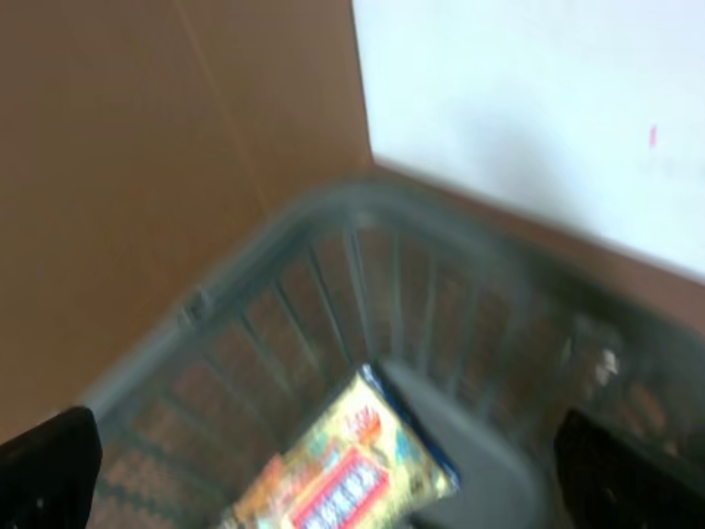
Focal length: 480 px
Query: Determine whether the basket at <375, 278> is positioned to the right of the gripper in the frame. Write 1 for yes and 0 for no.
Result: 1
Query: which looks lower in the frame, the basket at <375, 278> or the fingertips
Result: The fingertips are lower in the frame.
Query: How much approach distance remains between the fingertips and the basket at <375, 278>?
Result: 295 mm from the fingertips.
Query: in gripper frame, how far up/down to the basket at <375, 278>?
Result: It's 120 mm down.
